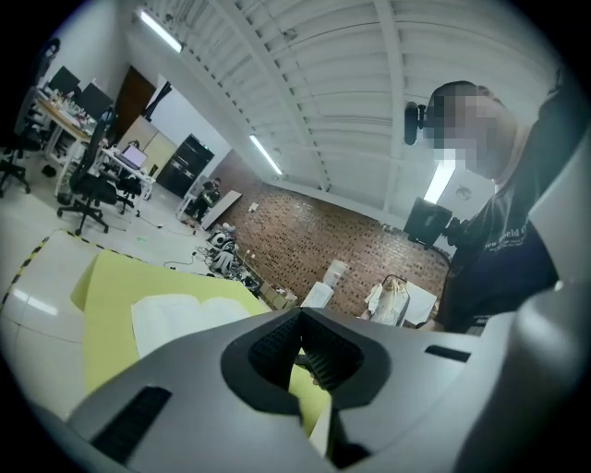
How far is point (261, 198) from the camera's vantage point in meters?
4.278

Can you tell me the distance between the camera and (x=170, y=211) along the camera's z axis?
328.4 cm

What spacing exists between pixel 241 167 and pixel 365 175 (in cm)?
558.8

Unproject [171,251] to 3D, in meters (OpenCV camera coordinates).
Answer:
(-2.006, 0.204, 1.723)

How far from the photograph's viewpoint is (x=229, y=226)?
4.037 m

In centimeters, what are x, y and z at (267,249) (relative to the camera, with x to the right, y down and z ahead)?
(-81.3, 28.1, 343.7)

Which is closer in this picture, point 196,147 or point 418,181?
point 418,181

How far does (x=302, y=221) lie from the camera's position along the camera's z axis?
334.8 centimetres

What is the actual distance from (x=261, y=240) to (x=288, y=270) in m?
1.165

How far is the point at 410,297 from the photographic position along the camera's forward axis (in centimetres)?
148.1

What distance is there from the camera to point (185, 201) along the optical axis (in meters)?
3.458

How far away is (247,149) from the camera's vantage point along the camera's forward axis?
10.880ft

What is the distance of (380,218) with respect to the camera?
260.2 cm

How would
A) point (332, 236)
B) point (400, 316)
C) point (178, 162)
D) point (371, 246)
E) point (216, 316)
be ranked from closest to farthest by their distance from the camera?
point (216, 316)
point (400, 316)
point (371, 246)
point (332, 236)
point (178, 162)

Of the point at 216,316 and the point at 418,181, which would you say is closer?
the point at 216,316

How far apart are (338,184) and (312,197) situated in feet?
2.383

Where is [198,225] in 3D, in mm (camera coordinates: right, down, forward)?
(-3034, -384, 3621)

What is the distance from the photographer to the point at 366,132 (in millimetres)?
1579

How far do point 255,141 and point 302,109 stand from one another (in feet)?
4.035

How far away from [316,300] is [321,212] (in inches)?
76.56

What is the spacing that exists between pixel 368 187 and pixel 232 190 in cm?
486.2

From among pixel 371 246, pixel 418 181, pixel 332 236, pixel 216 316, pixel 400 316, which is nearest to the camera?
pixel 216 316

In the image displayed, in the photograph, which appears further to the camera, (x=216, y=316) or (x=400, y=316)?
(x=400, y=316)
